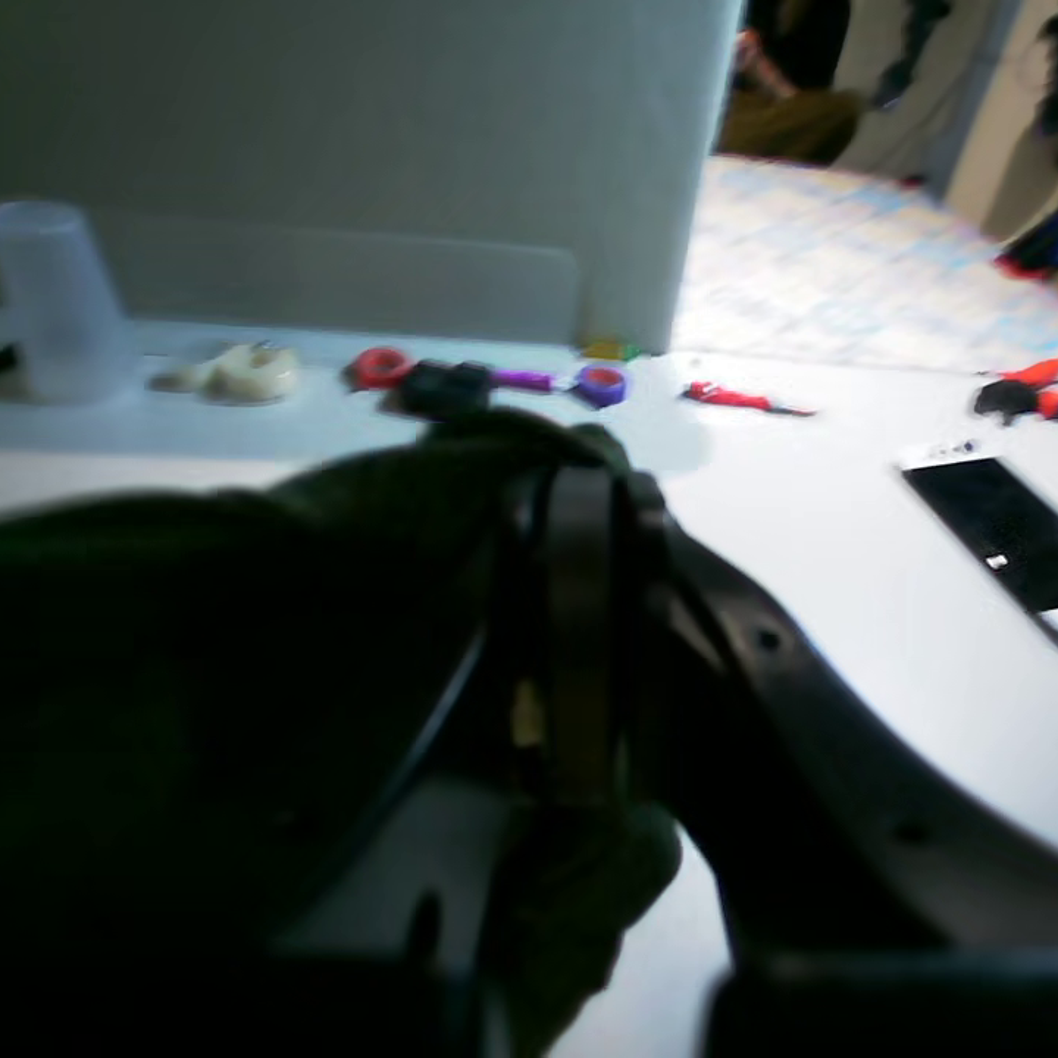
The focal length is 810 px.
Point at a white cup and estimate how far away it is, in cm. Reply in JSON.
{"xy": [53, 300], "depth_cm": 57.6}
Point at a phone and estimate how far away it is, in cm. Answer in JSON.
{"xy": [1030, 550], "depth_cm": 62.7}
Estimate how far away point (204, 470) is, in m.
0.544
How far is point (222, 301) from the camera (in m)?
0.731
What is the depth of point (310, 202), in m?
0.686
